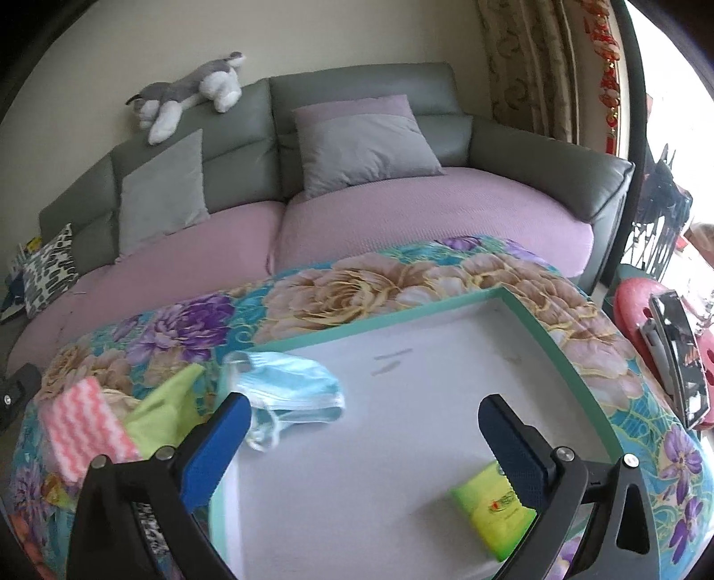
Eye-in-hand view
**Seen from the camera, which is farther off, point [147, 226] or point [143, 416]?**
Point [147, 226]

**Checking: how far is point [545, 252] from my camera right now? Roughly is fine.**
About 50 cm

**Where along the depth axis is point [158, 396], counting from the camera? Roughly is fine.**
About 20 cm

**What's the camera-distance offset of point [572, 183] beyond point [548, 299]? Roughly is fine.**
About 25 cm

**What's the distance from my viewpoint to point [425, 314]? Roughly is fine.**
About 26 cm

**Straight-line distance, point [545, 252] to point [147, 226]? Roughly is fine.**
About 113 cm

